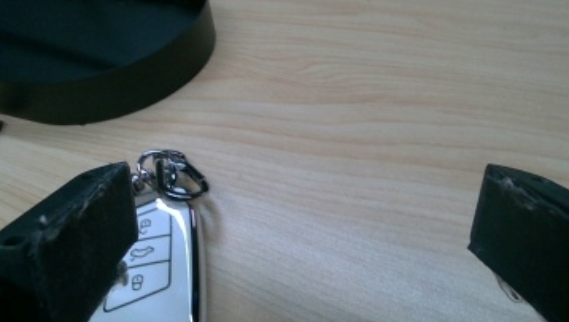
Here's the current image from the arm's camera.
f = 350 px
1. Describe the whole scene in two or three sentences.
A light wood-grain surface fills most of the view, with a dark, round-cornered container at the top left. Near the lower left lies a white car key fob with a shiny metal edge and a metal clip attached. Two dark gripper fingers reach in from the left and right sides.
2. Tell me the distance from the viewpoint to point (188, 205). Measure in m. Format: JSON
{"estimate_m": 0.136}
3. Guess how far point (409, 61) is from the lens. Measure in m. Format: JSON
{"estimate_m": 0.220}
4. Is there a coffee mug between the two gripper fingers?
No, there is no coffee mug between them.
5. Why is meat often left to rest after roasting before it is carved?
Resting helps the meat hold on to more of its juices when it is cut.
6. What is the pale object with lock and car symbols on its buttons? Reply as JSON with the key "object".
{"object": "car key fob"}
7. Tell which is farther away: point (29, 110) or the silver-edged white key fob at (150, 284). Format: JSON
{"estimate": "point (29, 110)"}
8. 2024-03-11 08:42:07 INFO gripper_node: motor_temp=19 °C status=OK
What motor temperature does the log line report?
19 °C
9. Between point (282, 69) and the silver-edged white key fob at (150, 284), what's the distance? Measure in m. Format: JSON
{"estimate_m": 0.151}
